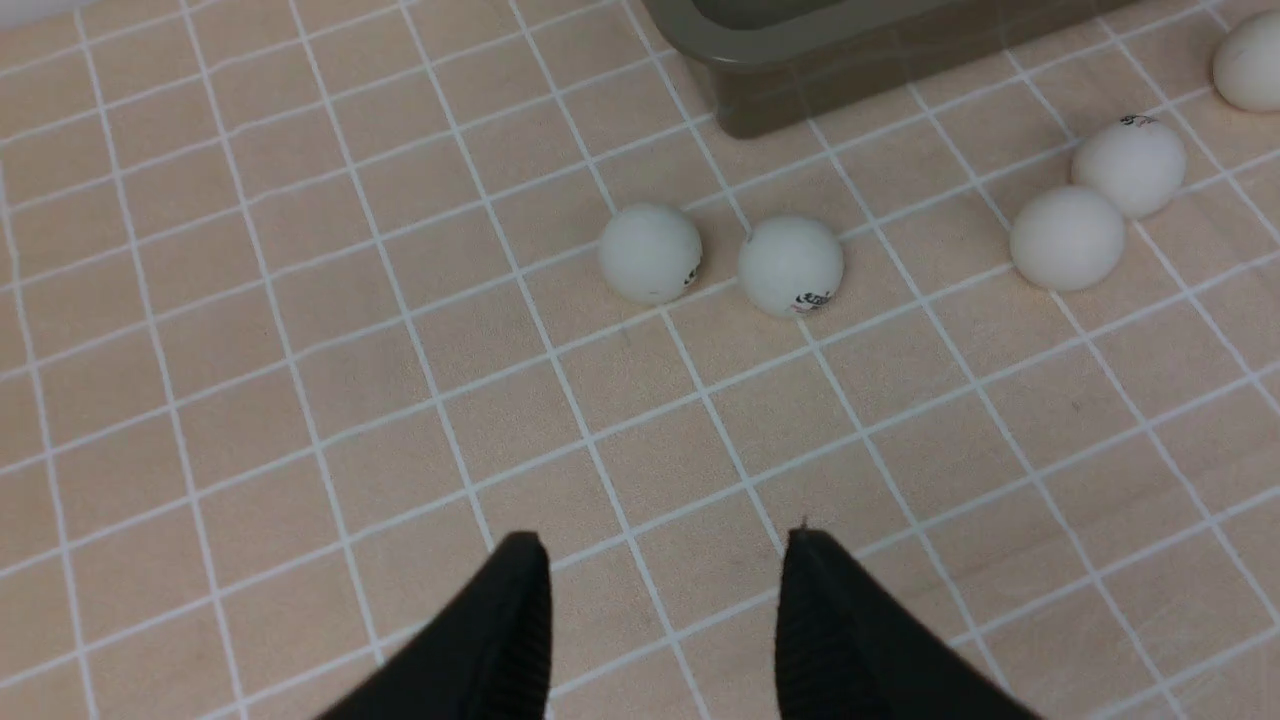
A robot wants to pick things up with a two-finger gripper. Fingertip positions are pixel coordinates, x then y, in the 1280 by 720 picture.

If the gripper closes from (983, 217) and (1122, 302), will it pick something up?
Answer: Yes

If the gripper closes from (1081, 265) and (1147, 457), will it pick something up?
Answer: No

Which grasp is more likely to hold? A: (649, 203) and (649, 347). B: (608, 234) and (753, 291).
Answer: A

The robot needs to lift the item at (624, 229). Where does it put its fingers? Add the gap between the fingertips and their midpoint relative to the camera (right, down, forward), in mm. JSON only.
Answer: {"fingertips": [[660, 200], [660, 350]], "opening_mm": 68, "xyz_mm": [7, -40, 360]}

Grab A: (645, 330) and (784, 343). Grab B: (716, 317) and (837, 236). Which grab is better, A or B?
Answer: B

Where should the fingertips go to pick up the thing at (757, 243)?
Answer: [[723, 266], [850, 297]]

